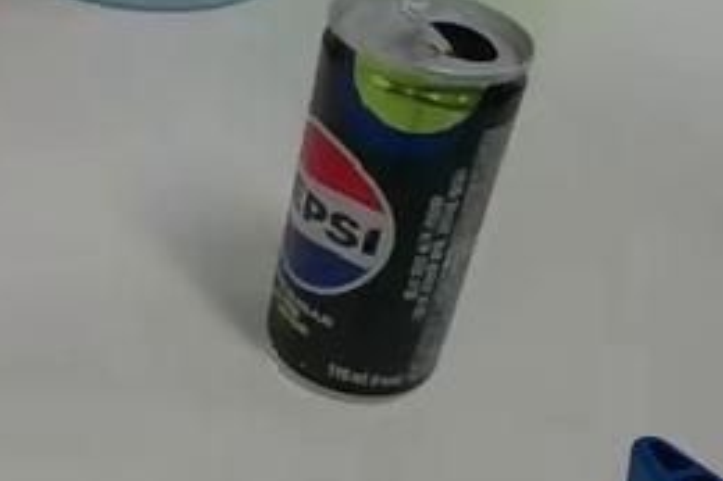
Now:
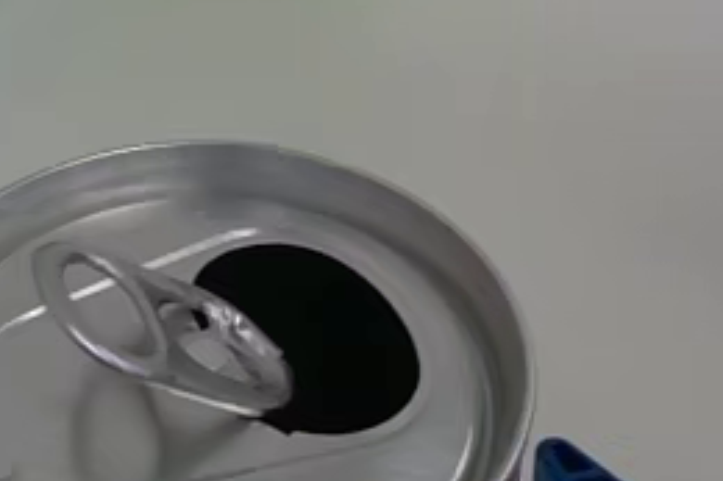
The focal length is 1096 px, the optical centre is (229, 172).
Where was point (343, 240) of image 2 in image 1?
[480, 22]
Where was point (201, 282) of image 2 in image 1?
[430, 23]
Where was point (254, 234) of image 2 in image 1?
[448, 15]
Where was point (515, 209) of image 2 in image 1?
[577, 156]
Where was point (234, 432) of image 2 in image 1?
[436, 50]
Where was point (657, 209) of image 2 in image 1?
[666, 175]
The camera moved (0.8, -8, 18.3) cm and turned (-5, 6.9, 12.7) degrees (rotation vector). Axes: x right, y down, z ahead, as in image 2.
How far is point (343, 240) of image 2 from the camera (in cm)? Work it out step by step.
Match in image 1: (480, 22)
Lens distortion: small
Without the rotation = (480, 22) rotated by (5, -6.9, -12.7) degrees = (299, -110)
Parallax in y = -110 - 240 = -350 px
Pixels from centre = -110 - 172 = -282 px
Depth = (focal length · move down - pixels from centre · move ahead) / parallax = (1096 · (-8) - (-282) · 18.3) / (-350) = (-8768 - (-5160.6)) / (-350) = -3607.4 / (-350) = 10.3 cm
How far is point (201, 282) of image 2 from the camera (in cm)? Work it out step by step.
Match in image 1: (430, 23)
Lens distortion: small
Without the rotation = (430, 23) rotated by (5, -6.9, -12.7) degrees = (251, -99)
Parallax in y = -99 - 282 = -381 px
Pixels from centre = -99 - 172 = -271 px
Depth = (focal length · move down - pixels from centre · move ahead) / parallax = (1096 · (-8) - (-271) · 18.3) / (-381) = (-8768 - (-4959.3)) / (-381) = -3808.7 / (-381) = 10.0 cm
